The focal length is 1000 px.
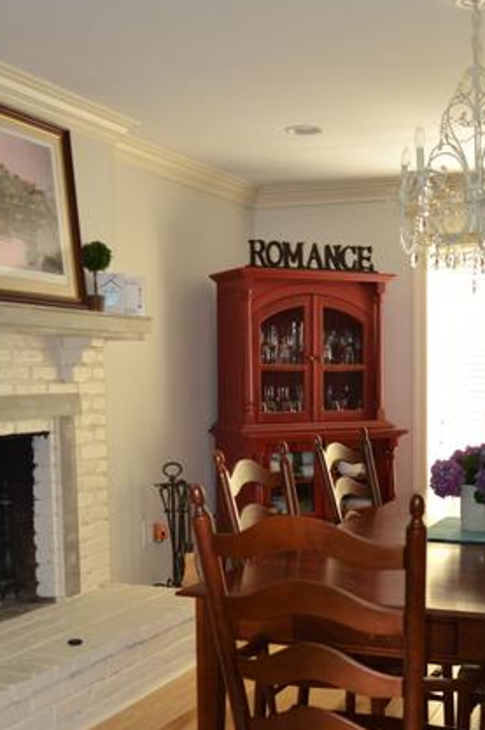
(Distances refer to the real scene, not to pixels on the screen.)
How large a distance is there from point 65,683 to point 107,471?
146 centimetres

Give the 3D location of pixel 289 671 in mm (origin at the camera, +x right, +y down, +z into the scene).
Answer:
(92, 599, 1910)

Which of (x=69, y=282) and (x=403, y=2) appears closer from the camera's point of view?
(x=403, y=2)

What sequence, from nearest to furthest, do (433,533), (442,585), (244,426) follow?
(442,585), (433,533), (244,426)

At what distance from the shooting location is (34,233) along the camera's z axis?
415cm

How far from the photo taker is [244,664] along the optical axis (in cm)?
201

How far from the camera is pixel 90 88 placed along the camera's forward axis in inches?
166

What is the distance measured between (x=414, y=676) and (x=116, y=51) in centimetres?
269

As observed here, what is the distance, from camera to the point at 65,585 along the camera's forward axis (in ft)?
14.3

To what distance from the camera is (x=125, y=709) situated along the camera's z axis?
373 centimetres

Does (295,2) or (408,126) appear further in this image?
(408,126)

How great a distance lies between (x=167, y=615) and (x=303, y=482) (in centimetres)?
175

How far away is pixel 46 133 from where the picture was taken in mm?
4267

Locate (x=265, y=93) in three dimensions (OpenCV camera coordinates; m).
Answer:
(0.10, -1.13, 4.27)

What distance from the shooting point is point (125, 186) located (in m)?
5.15

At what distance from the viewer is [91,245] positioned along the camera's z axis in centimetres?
442

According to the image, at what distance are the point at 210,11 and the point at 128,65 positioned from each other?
673mm

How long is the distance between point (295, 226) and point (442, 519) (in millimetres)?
3295

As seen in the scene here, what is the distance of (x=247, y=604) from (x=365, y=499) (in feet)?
13.3

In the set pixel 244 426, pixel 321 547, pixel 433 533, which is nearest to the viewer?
pixel 321 547

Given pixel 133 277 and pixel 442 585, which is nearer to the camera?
pixel 442 585

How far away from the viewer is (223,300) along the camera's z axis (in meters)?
5.78

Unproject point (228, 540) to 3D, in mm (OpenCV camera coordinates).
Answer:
(-29, 359, 2030)
